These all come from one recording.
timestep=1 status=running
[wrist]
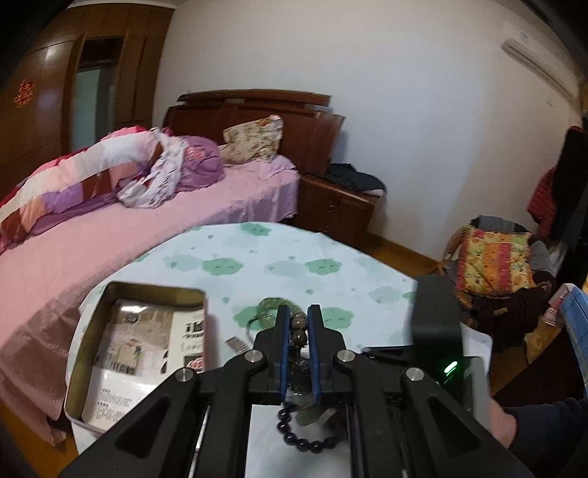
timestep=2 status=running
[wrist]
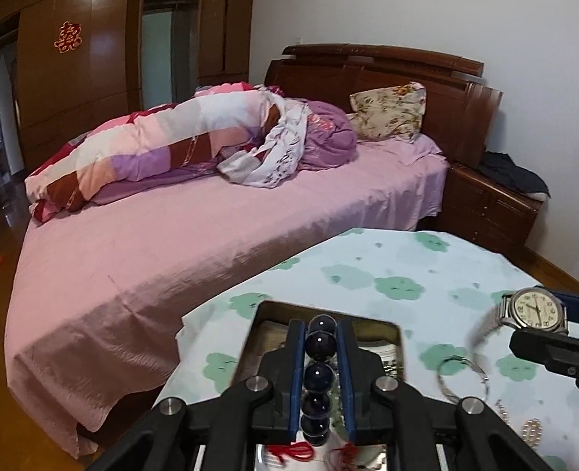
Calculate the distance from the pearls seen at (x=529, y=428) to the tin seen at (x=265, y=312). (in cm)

32.8

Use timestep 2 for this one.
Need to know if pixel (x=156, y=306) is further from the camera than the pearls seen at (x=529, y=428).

Yes

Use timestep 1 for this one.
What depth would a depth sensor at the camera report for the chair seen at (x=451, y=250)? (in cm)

96.1

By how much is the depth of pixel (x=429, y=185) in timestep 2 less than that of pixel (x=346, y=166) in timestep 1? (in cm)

39.6

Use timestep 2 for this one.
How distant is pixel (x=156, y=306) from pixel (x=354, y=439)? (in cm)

62.8

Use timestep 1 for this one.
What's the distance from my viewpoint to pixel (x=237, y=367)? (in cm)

7.1

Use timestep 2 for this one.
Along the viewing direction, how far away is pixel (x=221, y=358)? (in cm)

26.7

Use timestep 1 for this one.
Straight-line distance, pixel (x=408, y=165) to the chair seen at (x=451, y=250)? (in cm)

77.9

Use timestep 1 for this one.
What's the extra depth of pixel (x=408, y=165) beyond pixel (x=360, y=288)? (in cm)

103.8

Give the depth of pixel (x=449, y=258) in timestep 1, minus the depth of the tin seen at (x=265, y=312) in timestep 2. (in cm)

68.7

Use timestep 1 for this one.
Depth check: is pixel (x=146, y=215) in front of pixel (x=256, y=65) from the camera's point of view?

Yes

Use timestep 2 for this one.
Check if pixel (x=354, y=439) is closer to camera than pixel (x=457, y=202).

Yes

